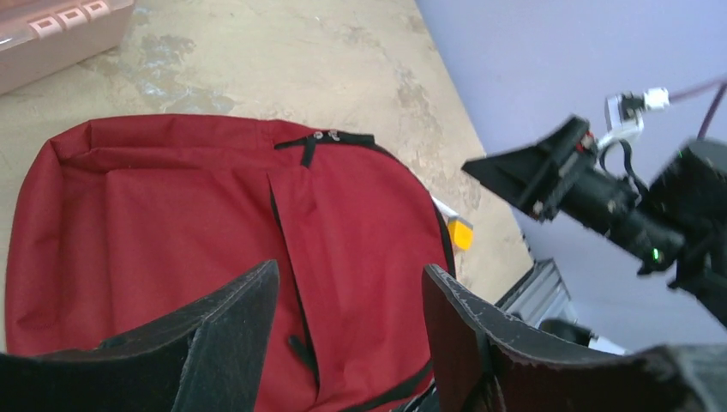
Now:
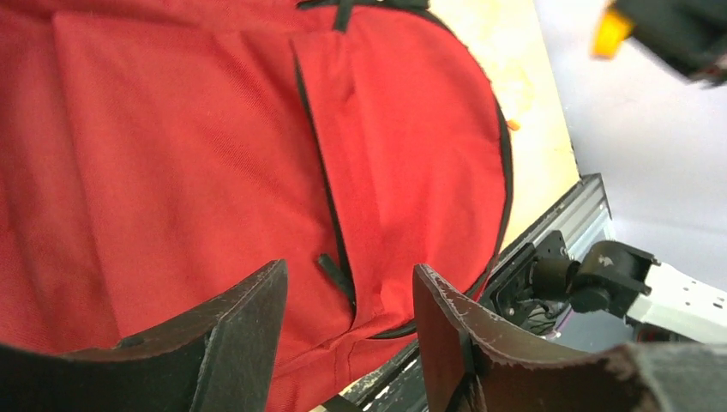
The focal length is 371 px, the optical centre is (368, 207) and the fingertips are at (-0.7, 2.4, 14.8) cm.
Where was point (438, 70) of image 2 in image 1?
[386, 186]
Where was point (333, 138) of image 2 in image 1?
[299, 243]
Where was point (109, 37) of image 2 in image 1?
[140, 181]
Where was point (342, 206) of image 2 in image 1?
[306, 296]
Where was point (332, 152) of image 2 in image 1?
[298, 254]
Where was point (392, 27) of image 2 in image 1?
[347, 157]
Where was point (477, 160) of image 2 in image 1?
[423, 253]
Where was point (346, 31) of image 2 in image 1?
[310, 163]
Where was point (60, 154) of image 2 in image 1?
[97, 265]
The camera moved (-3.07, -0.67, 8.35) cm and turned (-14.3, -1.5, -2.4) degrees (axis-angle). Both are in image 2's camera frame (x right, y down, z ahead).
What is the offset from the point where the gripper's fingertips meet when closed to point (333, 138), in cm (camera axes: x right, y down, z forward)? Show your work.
Match in image 1: (299, 243)
Lens distortion: small
Corrected for the turn = (299, 243) rotated by (14.3, 1.5, 2.4) degrees = (309, 147)
Shift in x = 309 - 333 = -24 px
Pixels from centre = 309 - 368 = -59 px
Depth = (focal length * move right - pixels from centre * move ahead) / shift = (371 * (-3.07) - (-59) * 8.35) / (-24) = (-1138.97 - (-492.65)) / (-24) = -646.32 / (-24) = 26.9 cm
Right of the camera = (x - centre x) * depth / focal length = (333 - 368) * 26.9 / 371 = -2.5 cm
Down from the camera = (y - centre y) * depth / focal length = (138 - 207) * 26.9 / 371 = -5.0 cm
Offset = (right, down, depth) - fingertips = (-2.5, -5.0, 26.9) - (-0.7, 2.4, 14.8) = (-1.8, -7.4, 12.1) cm
Would closing now pinch that exact spot? no
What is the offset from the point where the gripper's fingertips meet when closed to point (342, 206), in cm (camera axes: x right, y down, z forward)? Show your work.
Match in image 1: (306, 296)
Lens distortion: small
Corrected for the turn = (306, 296) rotated by (14.3, 1.5, 2.4) degrees = (316, 199)
Shift in x = 316 - 342 = -26 px
Pixels from centre = 316 - 368 = -52 px
Depth = (focal length * move right - pixels from centre * move ahead) / shift = (371 * (-3.07) - (-52) * 8.35) / (-26) = (-1138.97 - (-434.2)) / (-26) = -704.77 / (-26) = 27.1 cm
Right of the camera = (x - centre x) * depth / focal length = (342 - 368) * 27.1 / 371 = -1.9 cm
Down from the camera = (y - centre y) * depth / focal length = (206 - 207) * 27.1 / 371 = -0.1 cm
Offset = (right, down, depth) - fingertips = (-1.9, -0.1, 27.1) - (-0.7, 2.4, 14.8) = (-1.2, -2.5, 12.3) cm
Would closing now pinch that exact spot? no
